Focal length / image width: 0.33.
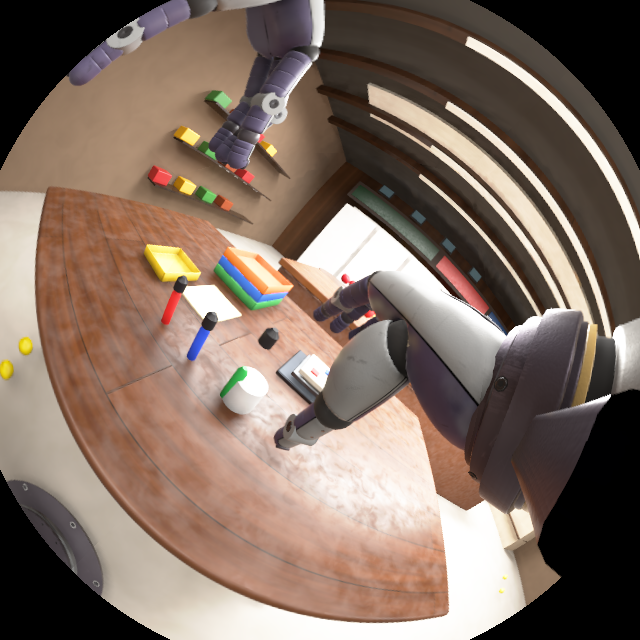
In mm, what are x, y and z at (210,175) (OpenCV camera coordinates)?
(-1978, -2610, 2865)

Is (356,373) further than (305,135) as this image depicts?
No

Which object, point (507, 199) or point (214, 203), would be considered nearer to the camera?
point (507, 199)

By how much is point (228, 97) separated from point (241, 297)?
328.3cm

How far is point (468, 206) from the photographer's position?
10.530 ft

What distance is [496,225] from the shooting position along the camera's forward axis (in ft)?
9.66

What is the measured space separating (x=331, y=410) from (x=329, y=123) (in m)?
6.13

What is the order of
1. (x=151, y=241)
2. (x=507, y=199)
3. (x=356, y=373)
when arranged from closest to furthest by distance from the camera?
(x=356, y=373) < (x=151, y=241) < (x=507, y=199)

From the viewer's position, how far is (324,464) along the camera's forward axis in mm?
369

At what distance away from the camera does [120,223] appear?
0.42 m

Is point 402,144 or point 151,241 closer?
point 151,241

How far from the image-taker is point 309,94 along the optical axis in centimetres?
253.9

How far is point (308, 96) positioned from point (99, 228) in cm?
482.4

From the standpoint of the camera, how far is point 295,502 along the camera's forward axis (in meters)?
0.26

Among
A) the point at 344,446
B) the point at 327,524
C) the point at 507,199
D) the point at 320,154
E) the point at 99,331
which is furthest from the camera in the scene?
the point at 320,154

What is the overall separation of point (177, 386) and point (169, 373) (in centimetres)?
2.8

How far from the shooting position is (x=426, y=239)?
4.85m

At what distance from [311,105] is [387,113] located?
173.8 centimetres

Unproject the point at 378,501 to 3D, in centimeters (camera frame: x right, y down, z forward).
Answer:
(13.4, 41.7, 35.1)

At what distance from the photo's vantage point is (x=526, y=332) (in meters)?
0.04

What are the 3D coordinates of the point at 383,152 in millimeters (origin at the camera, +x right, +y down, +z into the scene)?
(1548, -4083, 3900)

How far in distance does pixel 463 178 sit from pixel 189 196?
15.689ft

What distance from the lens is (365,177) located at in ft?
19.01
